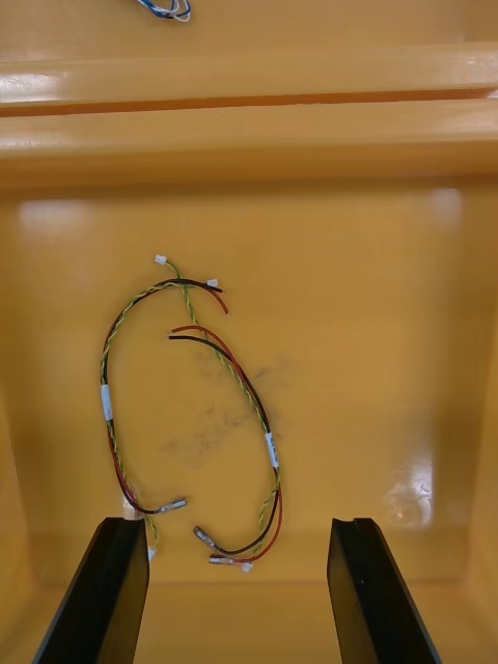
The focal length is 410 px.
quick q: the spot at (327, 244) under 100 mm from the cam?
No.
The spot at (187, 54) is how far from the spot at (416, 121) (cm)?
12.2 cm.
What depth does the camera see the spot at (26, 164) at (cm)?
16.9 cm.
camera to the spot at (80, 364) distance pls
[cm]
24.5 cm.
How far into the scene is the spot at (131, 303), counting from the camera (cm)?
23.4 cm.
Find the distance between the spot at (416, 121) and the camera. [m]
0.153 m.
